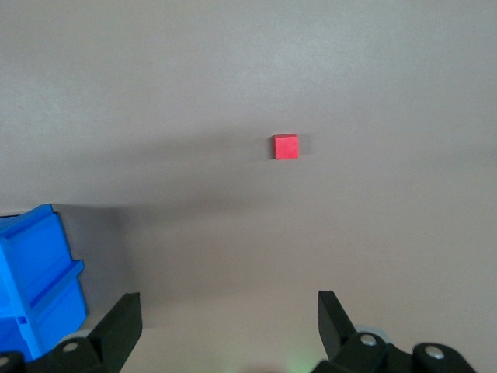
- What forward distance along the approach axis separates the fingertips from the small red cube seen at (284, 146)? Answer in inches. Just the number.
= 12.5
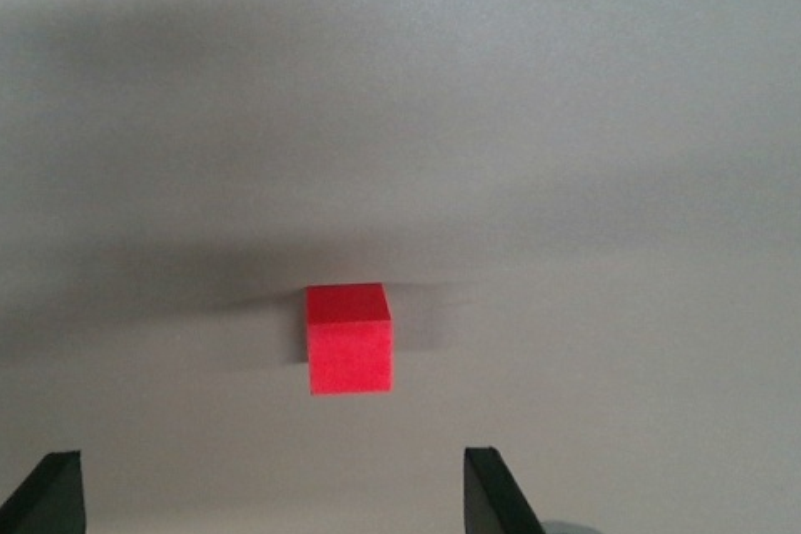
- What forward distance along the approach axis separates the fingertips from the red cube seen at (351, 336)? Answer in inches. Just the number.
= 4.0
